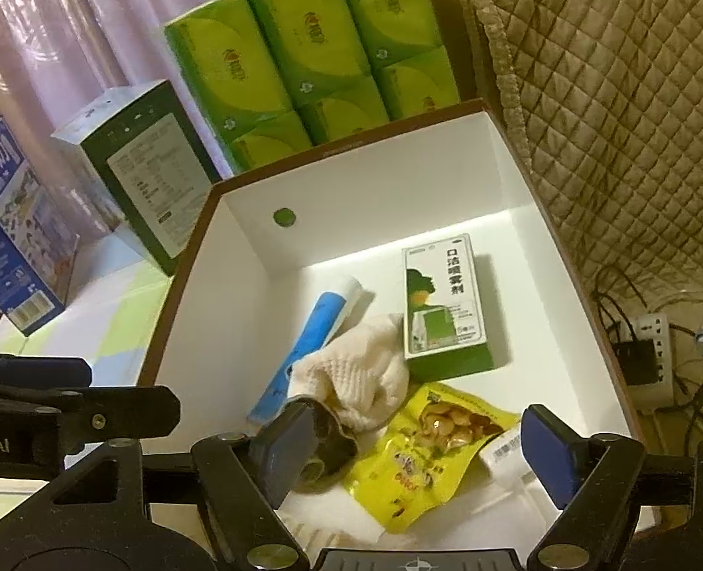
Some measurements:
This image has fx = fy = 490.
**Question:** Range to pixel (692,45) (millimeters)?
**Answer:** 459 mm

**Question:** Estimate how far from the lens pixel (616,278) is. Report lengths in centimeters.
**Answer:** 67.9 cm

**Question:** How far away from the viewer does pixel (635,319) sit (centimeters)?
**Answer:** 65.0 cm

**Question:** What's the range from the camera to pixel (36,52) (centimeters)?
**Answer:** 128.8 cm

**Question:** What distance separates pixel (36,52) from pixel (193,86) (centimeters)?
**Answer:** 139.3 cm

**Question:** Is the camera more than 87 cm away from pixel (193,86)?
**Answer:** no

